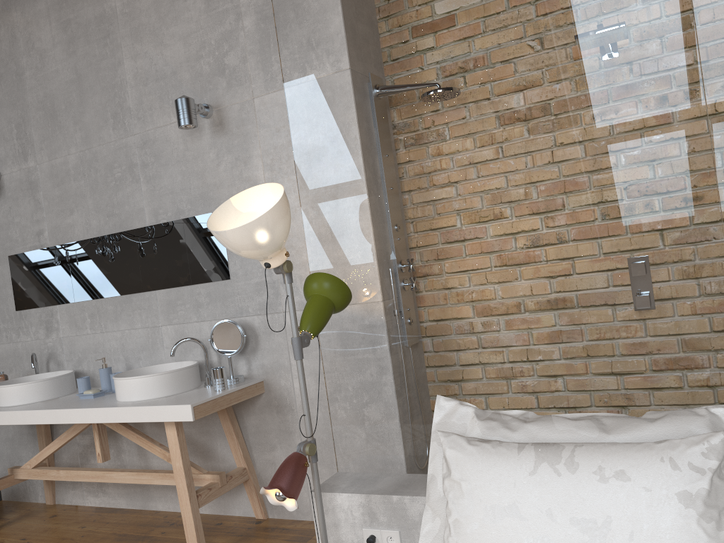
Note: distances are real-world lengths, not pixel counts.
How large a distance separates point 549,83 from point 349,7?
798mm

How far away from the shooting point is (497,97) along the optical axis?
208cm

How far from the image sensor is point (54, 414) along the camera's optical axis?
3.28m

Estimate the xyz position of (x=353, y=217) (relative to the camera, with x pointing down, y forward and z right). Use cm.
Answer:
(-20, 235, -3)

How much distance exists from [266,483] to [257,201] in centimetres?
194

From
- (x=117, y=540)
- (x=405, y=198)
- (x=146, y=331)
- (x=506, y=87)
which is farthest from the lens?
(x=146, y=331)

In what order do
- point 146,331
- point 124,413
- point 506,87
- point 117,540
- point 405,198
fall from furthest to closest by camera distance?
point 146,331, point 117,540, point 124,413, point 405,198, point 506,87

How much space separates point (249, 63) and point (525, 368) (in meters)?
2.15

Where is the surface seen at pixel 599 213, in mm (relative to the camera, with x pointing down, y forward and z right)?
(-183, 1963, 745)

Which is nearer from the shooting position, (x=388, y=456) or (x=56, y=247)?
(x=388, y=456)

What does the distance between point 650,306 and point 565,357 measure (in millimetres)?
305

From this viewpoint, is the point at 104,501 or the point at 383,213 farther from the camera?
the point at 104,501

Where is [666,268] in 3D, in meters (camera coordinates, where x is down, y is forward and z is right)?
(-0.01, 1.89, 0.92)

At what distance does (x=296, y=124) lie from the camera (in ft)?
7.99

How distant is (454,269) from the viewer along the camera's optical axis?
2.19 metres

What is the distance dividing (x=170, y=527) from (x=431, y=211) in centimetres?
244

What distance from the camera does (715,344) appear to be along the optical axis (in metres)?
1.84

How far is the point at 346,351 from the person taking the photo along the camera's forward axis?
2.40 metres

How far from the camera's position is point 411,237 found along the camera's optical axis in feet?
7.39

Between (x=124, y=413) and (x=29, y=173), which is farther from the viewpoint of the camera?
(x=29, y=173)

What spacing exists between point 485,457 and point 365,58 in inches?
57.2

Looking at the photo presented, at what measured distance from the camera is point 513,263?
2093 millimetres

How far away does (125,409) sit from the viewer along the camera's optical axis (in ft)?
9.98
